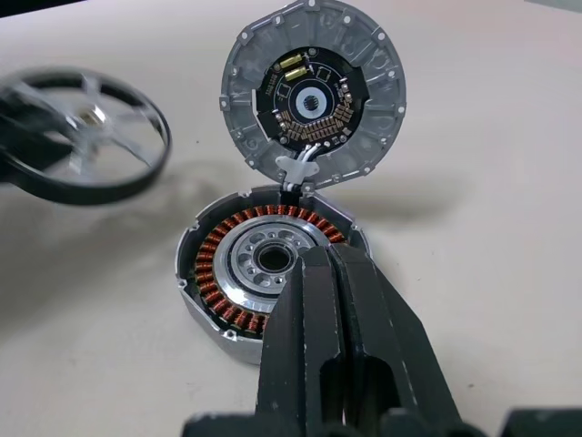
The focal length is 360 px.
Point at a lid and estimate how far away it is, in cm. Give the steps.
Pixel: (314, 93)
Endpoints: (231, 135), (397, 57)
Span in pixels = √((397 − 231)² + (135 − 57)²) = 183 px
Physical span ≈ 8.7 cm
Depth = focal length × physical span ÷ span in pixels = 360 × 8.7 ÷ 183 = 17.1 cm
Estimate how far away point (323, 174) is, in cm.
19.3
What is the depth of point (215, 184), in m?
0.241
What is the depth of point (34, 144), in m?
0.156
